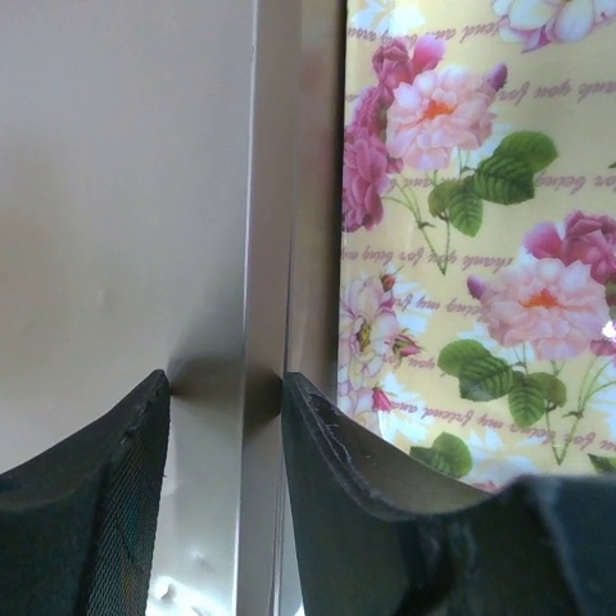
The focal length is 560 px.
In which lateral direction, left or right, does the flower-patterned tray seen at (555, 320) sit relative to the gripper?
Right for the flower-patterned tray.
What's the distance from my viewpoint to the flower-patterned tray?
The depth is 16.1 centimetres.
